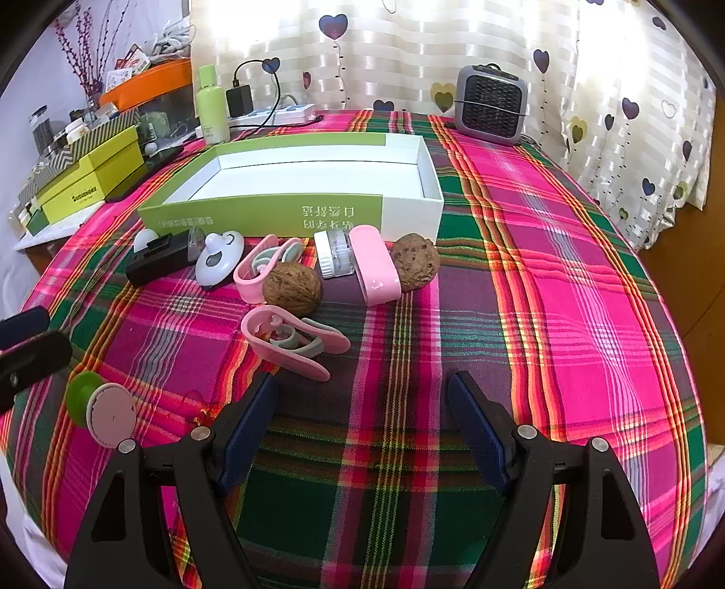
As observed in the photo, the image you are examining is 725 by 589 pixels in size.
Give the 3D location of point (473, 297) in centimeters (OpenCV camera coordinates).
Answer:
(6.5, -0.4, 15.2)

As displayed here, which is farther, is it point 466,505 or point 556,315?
point 556,315

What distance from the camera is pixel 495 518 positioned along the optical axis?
77 millimetres

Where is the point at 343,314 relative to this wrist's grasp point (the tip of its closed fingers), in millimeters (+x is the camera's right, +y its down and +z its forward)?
(-10, -31, 16)

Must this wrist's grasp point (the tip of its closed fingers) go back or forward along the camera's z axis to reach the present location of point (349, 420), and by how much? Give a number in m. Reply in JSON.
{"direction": "back", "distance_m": 0.020}

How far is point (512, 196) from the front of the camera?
0.781ft

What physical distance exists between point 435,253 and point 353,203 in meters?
0.059

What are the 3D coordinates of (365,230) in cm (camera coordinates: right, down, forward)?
(0.3, -4.2, 15.4)

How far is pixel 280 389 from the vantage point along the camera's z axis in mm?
118

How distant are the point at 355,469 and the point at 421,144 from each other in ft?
0.890

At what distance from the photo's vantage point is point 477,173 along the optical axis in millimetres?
268

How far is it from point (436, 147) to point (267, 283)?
1.006 ft

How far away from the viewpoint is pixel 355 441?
104 millimetres

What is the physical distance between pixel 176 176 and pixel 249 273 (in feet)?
0.550

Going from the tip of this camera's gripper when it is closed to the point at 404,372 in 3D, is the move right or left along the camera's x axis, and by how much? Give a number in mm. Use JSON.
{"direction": "right", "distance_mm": 19}

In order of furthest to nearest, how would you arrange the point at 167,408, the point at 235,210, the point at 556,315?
1. the point at 235,210
2. the point at 556,315
3. the point at 167,408

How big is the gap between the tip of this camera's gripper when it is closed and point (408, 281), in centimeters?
5.4

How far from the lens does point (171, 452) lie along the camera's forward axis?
0.199 ft

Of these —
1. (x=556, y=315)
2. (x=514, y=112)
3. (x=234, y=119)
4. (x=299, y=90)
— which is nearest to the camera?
(x=556, y=315)

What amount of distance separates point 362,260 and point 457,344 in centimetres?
6.4

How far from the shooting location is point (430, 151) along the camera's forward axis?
306 mm

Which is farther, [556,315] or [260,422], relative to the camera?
[556,315]

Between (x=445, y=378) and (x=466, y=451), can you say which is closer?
(x=466, y=451)

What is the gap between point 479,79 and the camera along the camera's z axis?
294mm

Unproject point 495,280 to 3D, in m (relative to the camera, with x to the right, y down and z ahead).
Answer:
(0.085, -0.015, 0.161)

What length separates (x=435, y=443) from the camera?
10.2 cm

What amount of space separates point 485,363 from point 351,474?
0.265 feet
